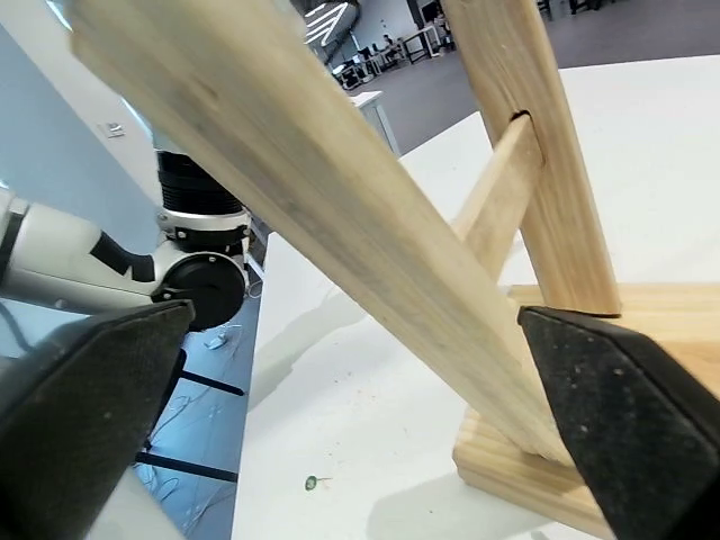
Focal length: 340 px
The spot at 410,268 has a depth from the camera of 0.090 meters.
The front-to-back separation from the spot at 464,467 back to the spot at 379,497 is 0.029 meters.
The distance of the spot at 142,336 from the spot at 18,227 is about 0.283 meters.
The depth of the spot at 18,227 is 0.260 meters.
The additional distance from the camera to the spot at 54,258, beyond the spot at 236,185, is 0.188 meters.
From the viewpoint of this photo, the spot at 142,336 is 0.082 meters away.
